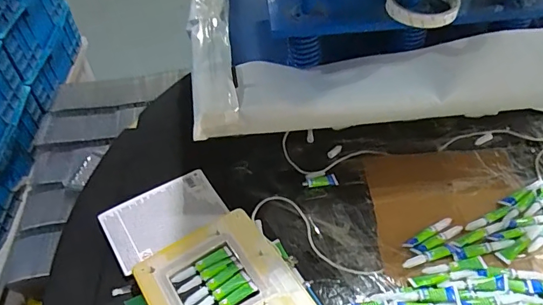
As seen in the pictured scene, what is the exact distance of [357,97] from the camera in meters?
0.552

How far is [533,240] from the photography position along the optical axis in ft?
1.865

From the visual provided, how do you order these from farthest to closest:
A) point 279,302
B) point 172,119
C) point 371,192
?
point 172,119 > point 371,192 > point 279,302

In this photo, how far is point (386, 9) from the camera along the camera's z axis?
54.1 centimetres

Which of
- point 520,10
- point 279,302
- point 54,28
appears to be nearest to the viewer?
point 279,302

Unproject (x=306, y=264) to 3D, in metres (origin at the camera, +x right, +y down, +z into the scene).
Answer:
(0.048, 0.153, 0.577)

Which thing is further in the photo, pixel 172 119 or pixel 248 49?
pixel 172 119

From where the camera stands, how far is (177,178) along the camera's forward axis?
668mm

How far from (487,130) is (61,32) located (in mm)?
1028

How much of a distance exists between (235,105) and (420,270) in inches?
12.68

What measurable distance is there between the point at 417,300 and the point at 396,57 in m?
0.313

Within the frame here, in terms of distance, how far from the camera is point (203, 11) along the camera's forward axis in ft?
2.378

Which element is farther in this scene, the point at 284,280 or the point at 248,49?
the point at 248,49

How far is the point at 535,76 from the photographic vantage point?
0.536 meters

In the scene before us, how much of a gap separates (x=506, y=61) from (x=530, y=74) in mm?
41

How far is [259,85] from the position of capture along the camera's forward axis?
1.839 ft

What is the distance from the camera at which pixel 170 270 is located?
0.540 metres

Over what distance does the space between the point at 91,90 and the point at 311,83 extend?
0.693 m

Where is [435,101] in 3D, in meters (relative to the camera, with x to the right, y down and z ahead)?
(0.212, -0.066, 0.554)

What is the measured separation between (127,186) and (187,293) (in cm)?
24.5

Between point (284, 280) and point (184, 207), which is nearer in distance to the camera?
point (284, 280)

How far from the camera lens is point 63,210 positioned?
78.1cm

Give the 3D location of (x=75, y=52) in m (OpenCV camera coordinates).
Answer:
(-0.548, -0.279, 1.189)
